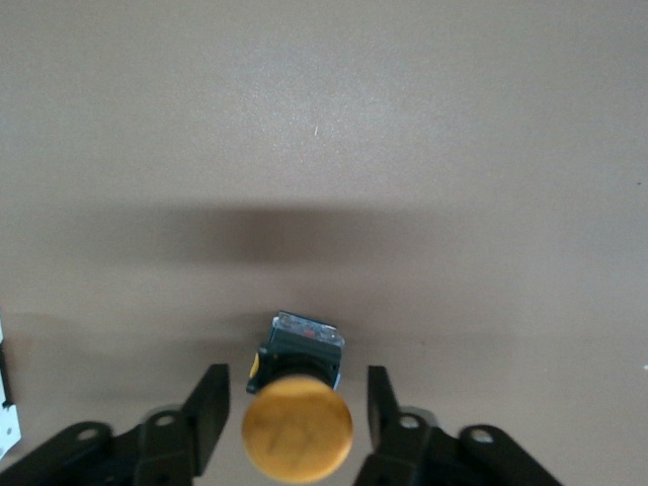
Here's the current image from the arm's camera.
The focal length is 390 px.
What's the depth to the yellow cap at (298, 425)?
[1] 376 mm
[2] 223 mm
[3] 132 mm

[3]

